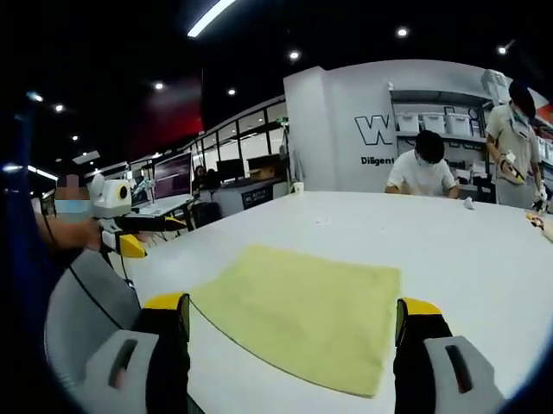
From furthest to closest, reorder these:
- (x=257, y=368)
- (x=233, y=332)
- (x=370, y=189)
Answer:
1. (x=370, y=189)
2. (x=233, y=332)
3. (x=257, y=368)

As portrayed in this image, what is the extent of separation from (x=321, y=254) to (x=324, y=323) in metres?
0.214

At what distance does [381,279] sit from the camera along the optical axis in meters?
0.310

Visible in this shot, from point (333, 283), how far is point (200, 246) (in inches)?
14.11

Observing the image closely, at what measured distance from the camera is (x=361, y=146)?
2372 millimetres

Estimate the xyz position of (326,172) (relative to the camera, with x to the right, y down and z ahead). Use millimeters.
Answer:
(621, -661, 2719)

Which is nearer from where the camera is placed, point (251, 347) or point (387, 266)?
point (251, 347)

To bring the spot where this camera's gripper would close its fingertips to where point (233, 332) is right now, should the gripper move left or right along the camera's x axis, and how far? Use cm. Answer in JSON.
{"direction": "left", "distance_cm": 8.3}

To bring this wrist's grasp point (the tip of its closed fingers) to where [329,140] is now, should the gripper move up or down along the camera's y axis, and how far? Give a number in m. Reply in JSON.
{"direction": "up", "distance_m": 1.187}

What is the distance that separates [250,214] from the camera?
751 mm

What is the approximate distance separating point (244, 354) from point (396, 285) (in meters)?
0.291

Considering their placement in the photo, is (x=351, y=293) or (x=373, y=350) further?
(x=351, y=293)

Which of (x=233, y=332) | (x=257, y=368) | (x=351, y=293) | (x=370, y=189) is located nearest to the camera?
(x=257, y=368)

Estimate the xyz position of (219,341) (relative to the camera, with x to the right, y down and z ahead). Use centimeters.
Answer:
(-8.9, 16.9, 18.7)

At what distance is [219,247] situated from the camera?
45.6 cm

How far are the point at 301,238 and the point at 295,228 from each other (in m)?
0.075

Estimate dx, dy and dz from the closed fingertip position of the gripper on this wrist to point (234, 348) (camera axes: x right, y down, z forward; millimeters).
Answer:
(-77, 116, 52)

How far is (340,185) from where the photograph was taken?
267.3 centimetres

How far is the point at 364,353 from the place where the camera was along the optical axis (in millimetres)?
164

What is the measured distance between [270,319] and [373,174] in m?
2.619

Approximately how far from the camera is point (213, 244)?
0.472 m

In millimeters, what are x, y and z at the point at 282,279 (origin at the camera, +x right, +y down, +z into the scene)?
(-6, 124, 332)

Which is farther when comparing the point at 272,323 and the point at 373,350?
the point at 272,323

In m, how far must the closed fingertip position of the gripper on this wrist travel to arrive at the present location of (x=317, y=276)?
0.228

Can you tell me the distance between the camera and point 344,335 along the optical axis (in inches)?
7.77

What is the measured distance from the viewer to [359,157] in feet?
7.996

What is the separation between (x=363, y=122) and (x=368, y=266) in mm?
2571
